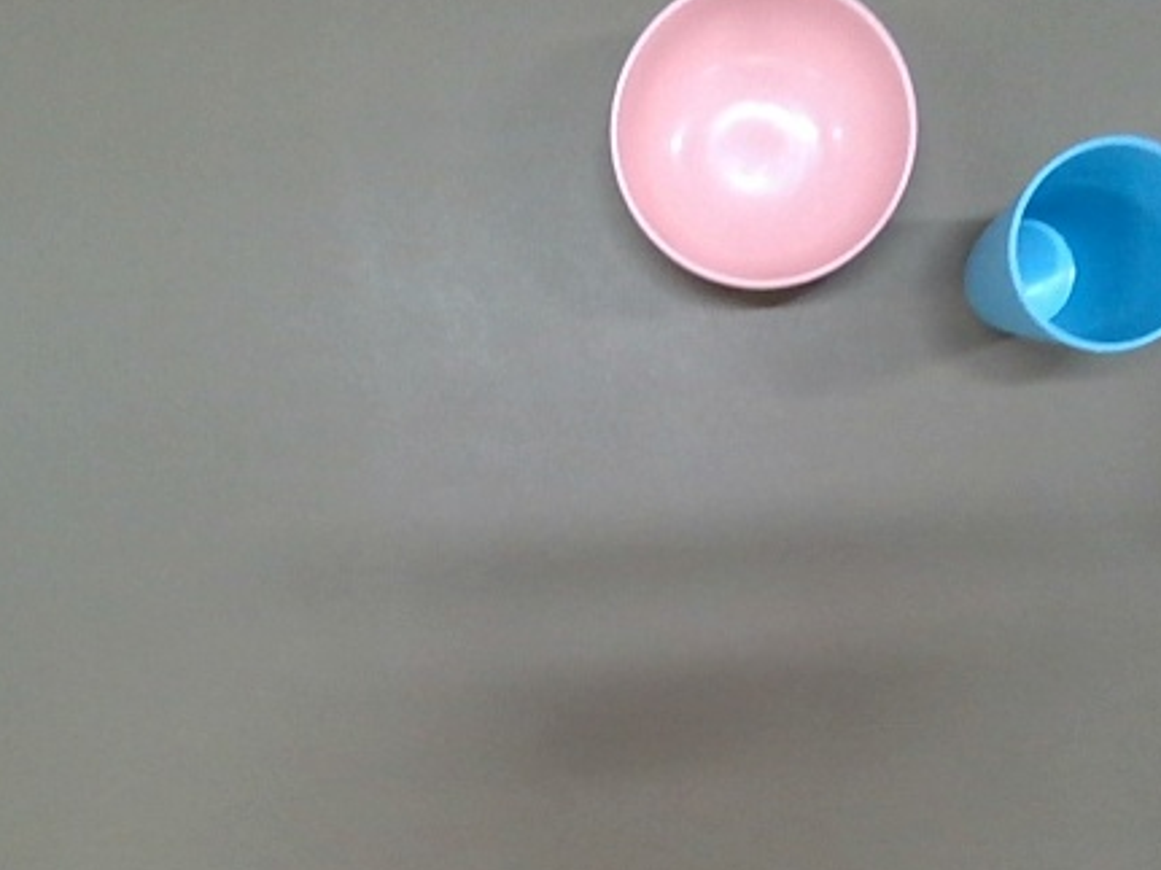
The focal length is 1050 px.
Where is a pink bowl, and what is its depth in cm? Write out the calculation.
Location: (763, 109)
Edges: (612, 129), (917, 129)
Size in pixels = 917 − 612 = 305 px
Real size ≈ 13.6 cm
Distance = focal length × real size ÷ size in pixels = 1050 × 13.6 ÷ 305 = 46.8 cm
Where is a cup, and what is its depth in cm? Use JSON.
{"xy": [1097, 259], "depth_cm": 48.7}
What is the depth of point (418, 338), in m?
0.527
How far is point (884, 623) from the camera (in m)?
0.543
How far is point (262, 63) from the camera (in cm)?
51.0
